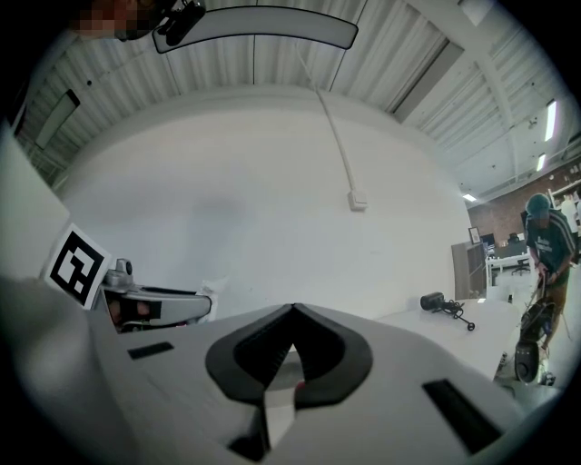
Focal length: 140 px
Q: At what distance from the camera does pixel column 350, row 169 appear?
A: About 69.9 centimeters
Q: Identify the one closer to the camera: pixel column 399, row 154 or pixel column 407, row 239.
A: Pixel column 407, row 239
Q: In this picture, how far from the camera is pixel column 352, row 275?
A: About 57.1 centimeters
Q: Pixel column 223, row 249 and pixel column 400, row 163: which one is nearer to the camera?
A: Pixel column 223, row 249
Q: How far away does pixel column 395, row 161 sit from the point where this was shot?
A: About 81.5 centimeters
